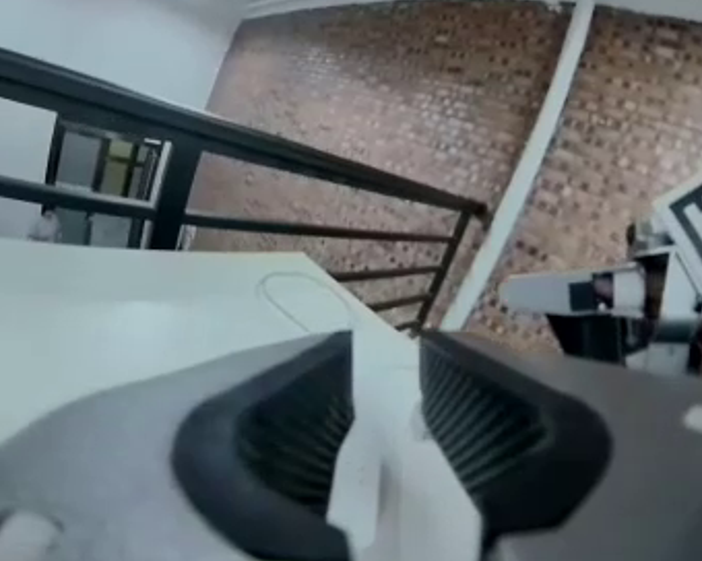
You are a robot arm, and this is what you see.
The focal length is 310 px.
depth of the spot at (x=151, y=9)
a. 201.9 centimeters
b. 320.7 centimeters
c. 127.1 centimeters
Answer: b.
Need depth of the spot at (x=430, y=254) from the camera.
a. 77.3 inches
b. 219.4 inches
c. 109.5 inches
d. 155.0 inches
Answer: a.
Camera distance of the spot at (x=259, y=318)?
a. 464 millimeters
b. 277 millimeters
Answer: a.
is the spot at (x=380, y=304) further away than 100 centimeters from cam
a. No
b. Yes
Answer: b.
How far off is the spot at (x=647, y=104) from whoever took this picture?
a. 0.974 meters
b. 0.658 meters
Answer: a.
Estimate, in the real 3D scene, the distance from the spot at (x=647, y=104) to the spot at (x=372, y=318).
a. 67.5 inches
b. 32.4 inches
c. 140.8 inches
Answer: a.
